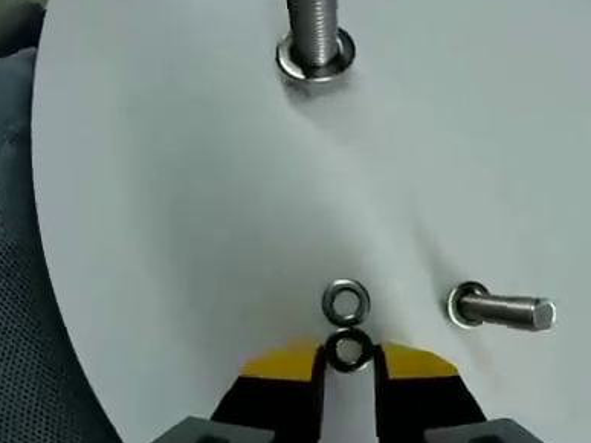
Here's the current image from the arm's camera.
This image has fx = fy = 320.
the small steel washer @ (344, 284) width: 2.0 cm.
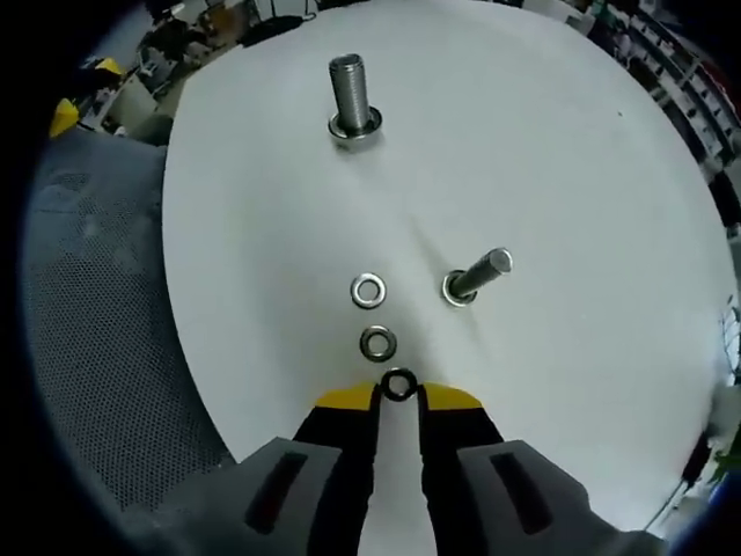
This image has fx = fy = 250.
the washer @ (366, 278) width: 1.9 cm.
